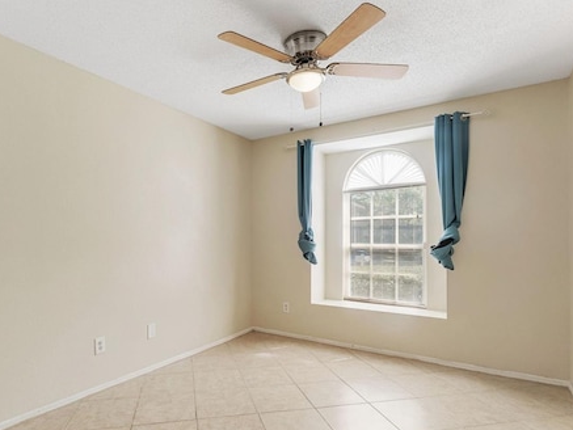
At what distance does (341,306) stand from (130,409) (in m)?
2.58

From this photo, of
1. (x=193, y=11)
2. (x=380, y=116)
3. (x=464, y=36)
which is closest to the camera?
(x=193, y=11)

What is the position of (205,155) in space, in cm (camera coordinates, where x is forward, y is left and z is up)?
(400, 96, 68)

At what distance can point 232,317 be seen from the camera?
430 centimetres

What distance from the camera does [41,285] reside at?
2.29 m

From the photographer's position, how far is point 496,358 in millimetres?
3365

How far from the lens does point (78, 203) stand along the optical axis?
8.49 feet

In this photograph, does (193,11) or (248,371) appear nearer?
(193,11)

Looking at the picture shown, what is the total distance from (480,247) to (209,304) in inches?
111

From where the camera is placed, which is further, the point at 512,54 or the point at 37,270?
the point at 512,54

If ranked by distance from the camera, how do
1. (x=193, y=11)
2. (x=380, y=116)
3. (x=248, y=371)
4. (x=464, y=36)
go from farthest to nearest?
1. (x=380, y=116)
2. (x=248, y=371)
3. (x=464, y=36)
4. (x=193, y=11)

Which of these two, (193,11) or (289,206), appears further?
(289,206)

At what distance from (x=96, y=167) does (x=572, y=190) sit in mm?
3842

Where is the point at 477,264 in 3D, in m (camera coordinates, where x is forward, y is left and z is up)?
(3.51, -1.76, -0.48)

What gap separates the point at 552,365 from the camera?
3168 millimetres

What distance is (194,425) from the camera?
220cm

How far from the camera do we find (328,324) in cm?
419

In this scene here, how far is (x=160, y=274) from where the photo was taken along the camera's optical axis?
3303 millimetres

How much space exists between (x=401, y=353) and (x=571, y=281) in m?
1.56

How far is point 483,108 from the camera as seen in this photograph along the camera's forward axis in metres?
3.56

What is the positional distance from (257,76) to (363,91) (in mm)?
1014

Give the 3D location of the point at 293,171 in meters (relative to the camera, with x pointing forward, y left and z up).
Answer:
(4.52, -0.05, 0.54)

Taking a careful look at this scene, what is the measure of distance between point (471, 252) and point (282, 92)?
2322 millimetres
